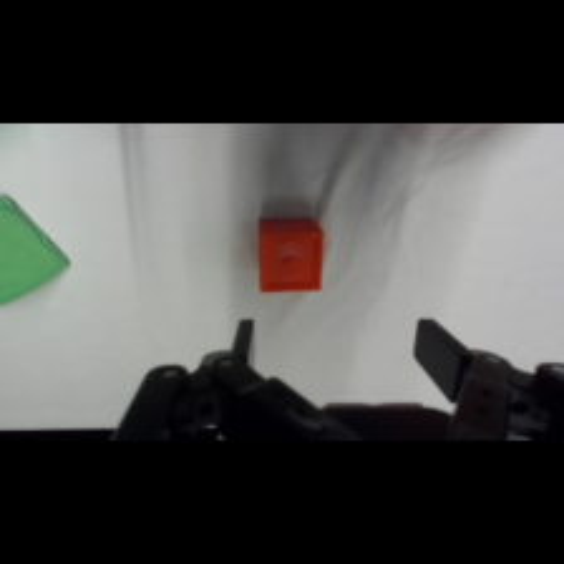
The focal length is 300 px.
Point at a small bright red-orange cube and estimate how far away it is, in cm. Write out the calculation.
Position in the image: (290, 255)
Edges: (260, 255), (321, 255)
Apparent span = 321 − 260 = 61 px
True span ≈ 5.3 cm
Distance from the camera = focal length × true span / apparent span = 300 × 5.3 / 61 = 26.1 cm
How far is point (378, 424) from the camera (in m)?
0.084
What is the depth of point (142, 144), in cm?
27.1
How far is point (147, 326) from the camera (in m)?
0.342
